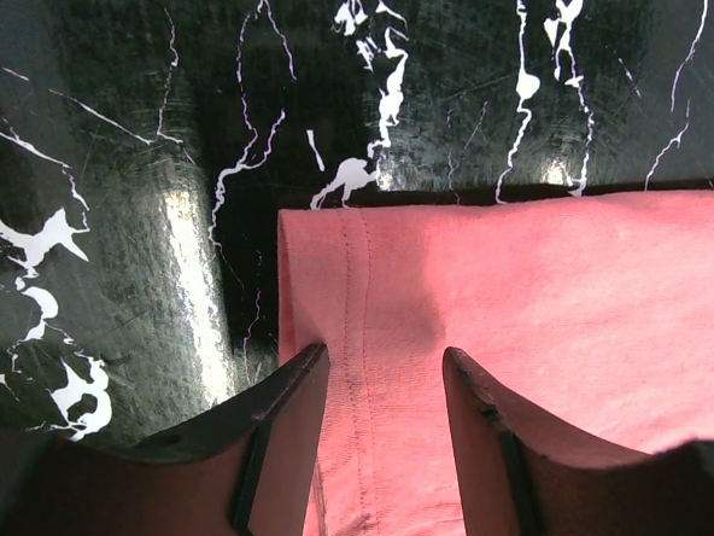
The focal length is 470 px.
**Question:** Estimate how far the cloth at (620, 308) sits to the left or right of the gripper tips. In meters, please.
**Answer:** 0.085 m to the right, more or less.

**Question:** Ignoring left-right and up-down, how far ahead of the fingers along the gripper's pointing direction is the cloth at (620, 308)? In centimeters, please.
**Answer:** Close to 2.4 cm.

